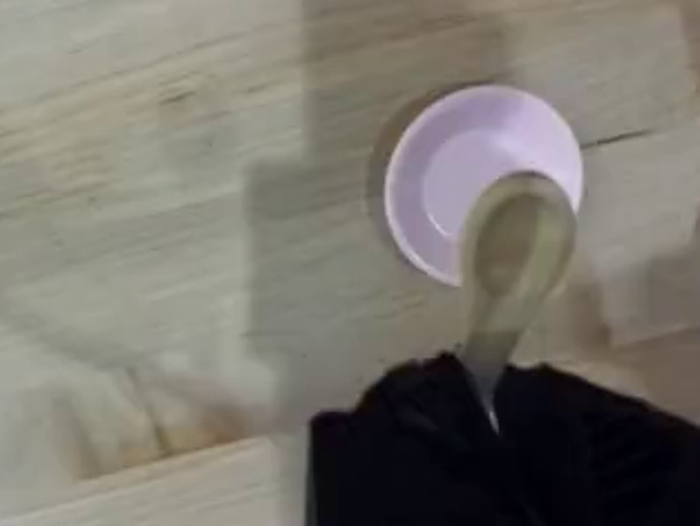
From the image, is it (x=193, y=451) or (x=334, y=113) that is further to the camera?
(x=193, y=451)

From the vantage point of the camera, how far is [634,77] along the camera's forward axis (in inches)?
13.28

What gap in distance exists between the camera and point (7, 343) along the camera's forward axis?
1.059 ft

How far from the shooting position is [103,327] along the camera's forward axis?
32.8 centimetres

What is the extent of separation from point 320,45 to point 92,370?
15.9 cm

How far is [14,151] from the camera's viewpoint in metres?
0.306

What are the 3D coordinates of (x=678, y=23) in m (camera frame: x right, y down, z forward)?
(0.128, -0.093, 0.335)

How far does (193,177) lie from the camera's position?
0.319 m

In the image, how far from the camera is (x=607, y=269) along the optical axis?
35.6 centimetres

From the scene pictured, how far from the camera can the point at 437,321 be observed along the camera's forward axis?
0.350 meters

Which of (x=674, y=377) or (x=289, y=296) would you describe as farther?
(x=674, y=377)

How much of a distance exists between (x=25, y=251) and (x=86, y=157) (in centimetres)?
4.5

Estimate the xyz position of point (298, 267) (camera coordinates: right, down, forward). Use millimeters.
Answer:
(-21, 2, 335)

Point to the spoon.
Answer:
(513, 278)

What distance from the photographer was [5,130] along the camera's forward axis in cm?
30.4

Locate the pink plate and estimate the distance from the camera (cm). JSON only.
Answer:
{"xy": [448, 166], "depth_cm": 33.0}

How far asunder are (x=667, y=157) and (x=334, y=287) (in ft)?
0.481

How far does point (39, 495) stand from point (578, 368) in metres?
0.244

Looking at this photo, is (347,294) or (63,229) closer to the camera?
(63,229)
